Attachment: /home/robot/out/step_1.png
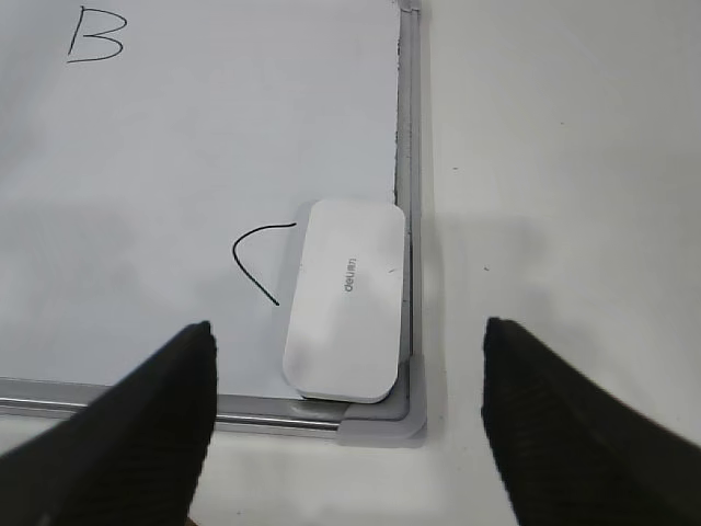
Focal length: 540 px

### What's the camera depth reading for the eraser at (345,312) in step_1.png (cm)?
29.6

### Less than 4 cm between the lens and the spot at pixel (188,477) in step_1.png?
No

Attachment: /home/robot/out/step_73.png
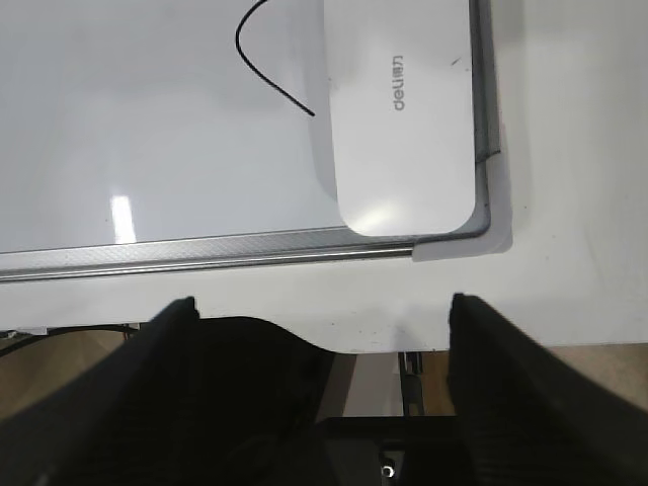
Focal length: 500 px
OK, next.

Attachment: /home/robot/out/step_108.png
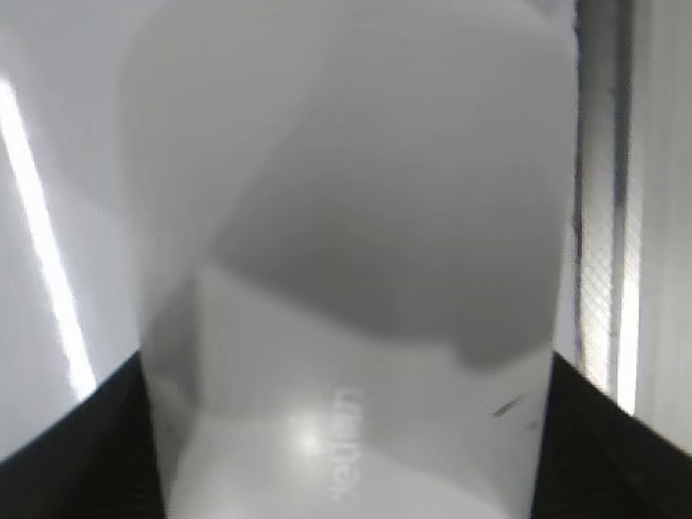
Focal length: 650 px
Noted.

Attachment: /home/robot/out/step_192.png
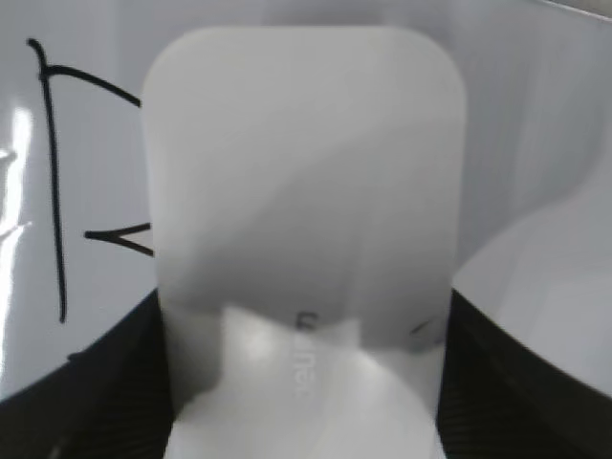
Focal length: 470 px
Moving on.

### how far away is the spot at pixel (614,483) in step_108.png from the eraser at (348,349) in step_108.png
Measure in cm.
4.0

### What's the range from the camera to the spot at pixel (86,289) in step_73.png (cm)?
29.5

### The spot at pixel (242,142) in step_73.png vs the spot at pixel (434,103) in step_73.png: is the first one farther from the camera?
Yes

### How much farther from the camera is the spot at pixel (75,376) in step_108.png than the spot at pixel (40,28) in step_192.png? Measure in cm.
11.0

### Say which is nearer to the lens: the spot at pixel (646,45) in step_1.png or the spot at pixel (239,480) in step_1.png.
spot at pixel (239,480) in step_1.png

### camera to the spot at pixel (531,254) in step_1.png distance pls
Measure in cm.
36.8

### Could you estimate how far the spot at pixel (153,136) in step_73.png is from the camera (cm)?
27.0

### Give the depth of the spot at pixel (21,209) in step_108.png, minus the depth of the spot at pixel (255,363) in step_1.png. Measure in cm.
-10.2

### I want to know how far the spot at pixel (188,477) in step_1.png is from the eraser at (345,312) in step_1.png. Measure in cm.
19.8

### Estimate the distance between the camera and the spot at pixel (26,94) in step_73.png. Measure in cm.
28.1

